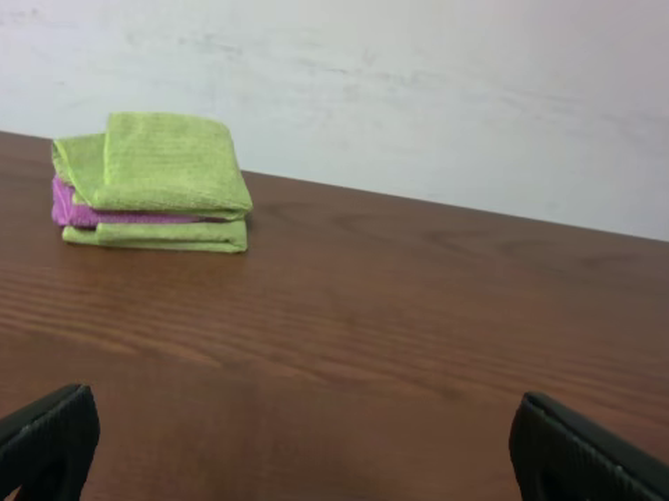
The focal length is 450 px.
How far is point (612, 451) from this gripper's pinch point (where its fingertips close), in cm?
5.5

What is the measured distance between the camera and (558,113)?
0.621 m

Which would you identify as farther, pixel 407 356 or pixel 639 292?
pixel 639 292

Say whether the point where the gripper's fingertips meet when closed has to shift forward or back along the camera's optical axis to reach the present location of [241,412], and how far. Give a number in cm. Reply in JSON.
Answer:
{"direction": "forward", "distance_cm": 19.3}

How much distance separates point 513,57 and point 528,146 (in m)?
0.120

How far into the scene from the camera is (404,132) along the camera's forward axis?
62.5 cm

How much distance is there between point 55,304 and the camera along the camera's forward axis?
33.3 centimetres

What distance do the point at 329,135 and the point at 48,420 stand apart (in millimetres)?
580

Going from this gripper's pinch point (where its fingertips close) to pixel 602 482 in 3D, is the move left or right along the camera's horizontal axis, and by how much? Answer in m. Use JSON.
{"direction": "right", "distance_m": 0.048}

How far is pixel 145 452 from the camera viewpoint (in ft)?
0.824

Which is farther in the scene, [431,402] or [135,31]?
[135,31]

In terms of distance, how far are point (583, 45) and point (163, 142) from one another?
52.4 cm

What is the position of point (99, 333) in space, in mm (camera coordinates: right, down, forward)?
(-172, 61, 319)

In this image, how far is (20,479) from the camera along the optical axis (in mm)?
68

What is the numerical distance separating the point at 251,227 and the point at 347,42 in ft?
0.903

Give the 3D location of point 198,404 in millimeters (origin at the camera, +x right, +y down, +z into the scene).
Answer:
(-88, 100, 287)

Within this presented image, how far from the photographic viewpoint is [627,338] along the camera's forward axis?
1.476ft

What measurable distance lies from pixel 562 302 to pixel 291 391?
31.8 centimetres

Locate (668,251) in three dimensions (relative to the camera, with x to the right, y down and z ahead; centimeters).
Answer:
(46.0, 0.1, 65.7)

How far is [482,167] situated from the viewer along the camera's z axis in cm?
64.9

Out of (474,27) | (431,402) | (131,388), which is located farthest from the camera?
(474,27)

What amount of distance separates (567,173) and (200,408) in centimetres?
59.5

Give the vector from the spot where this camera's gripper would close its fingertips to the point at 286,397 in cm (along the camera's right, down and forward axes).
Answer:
(-2.5, 6.6, 21.1)

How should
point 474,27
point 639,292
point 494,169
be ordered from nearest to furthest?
point 639,292 < point 474,27 < point 494,169

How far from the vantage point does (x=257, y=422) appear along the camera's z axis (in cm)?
28.4

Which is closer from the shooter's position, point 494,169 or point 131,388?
point 131,388

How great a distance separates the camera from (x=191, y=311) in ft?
1.179
